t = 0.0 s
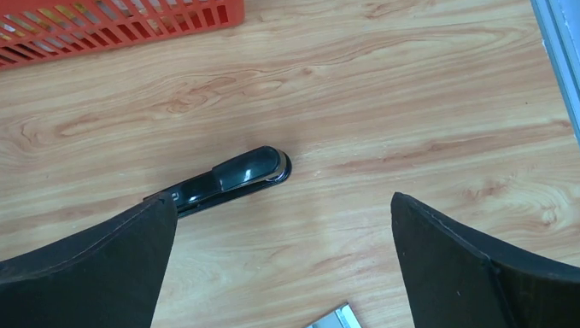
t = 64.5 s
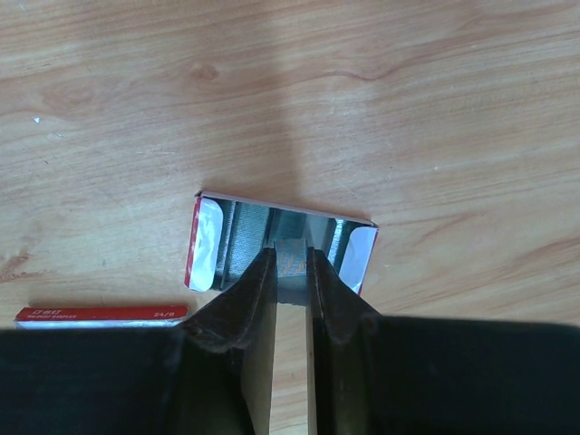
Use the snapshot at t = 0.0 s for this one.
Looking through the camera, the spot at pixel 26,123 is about 405mm away.
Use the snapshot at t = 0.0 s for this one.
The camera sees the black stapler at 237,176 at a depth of 332mm.
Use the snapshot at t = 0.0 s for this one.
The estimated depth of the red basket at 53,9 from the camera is 310mm.
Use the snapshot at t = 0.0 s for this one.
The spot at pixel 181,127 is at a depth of 401mm.
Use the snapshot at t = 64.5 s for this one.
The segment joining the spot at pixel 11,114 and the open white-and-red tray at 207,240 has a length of 84mm.
